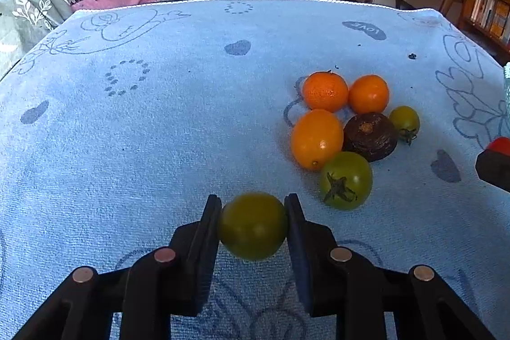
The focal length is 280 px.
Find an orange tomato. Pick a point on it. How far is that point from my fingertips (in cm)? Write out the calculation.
Where the fingertips would meet: at (252, 204), depth ~ 13.1 cm
Orange tomato: at (316, 138), depth ~ 17.1 cm
Ahead = object depth - fingertip depth = 17.1 - 13.1 = 4.0 cm
Right of the fingertips ~ 4.0 cm
Down from the fingertips ~ -3.1 cm
Straight-line distance = sqrt(ahead**2 + right**2 + down**2) = sqrt(4.0**2 + 4.0**2 + (-3.1)**2) = 6.5 cm
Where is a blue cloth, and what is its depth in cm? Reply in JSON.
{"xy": [104, 144], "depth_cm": 19.0}
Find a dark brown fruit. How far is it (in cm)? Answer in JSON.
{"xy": [371, 136], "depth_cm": 18.0}
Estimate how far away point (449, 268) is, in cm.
12.6
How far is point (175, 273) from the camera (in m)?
0.07
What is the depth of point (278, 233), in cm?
10.3
